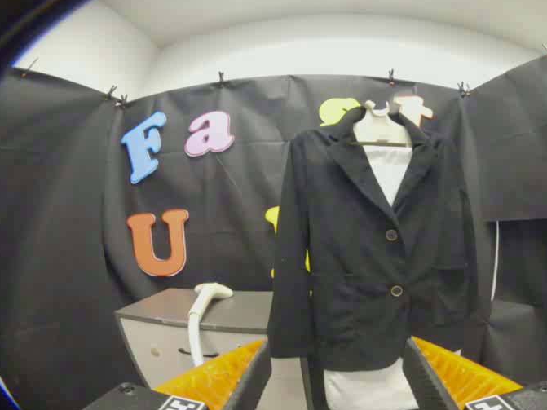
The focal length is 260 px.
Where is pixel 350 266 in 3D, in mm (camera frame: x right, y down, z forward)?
(148, 139, 485)

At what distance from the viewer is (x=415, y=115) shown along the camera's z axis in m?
1.009

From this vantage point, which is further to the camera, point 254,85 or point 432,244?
point 254,85

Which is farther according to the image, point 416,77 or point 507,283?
point 416,77

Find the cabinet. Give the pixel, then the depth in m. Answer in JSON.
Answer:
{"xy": [170, 327], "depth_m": 0.540}

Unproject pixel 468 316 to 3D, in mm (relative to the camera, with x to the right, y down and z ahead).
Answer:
(438, 290, 427)

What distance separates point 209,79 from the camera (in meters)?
1.158

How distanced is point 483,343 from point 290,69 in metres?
1.741

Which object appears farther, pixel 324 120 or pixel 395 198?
pixel 324 120

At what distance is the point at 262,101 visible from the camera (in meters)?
1.081

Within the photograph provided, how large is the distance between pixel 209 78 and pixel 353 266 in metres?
1.219

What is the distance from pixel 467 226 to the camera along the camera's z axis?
492 millimetres

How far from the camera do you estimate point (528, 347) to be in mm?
495

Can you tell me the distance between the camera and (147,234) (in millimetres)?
1053

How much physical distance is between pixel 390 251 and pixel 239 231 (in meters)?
0.634

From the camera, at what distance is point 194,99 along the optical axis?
1.124 metres

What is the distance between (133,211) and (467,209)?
1.243m

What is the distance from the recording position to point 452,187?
505 mm
